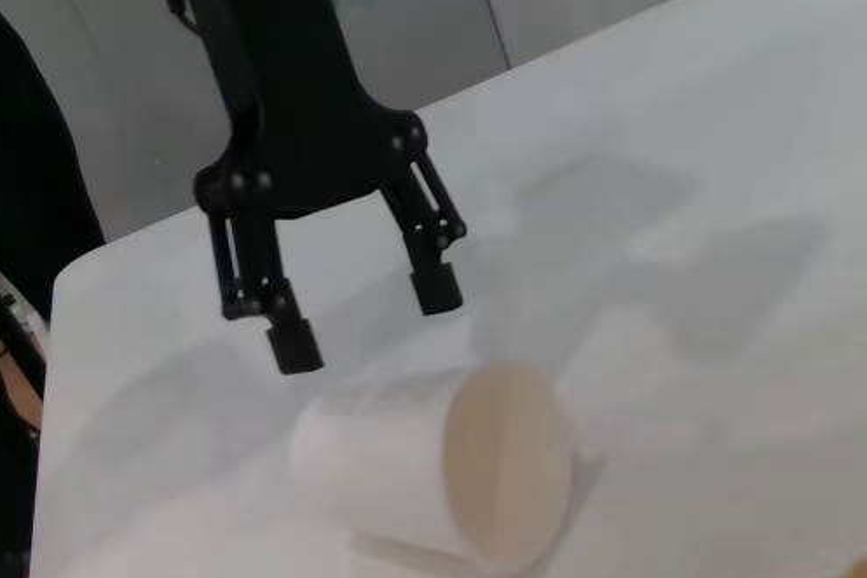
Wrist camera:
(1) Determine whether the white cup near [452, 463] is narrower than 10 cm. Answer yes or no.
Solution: Yes.
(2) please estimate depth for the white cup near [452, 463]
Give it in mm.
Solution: Around 343 mm.
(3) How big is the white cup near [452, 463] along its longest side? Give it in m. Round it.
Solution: Around 0.10 m.
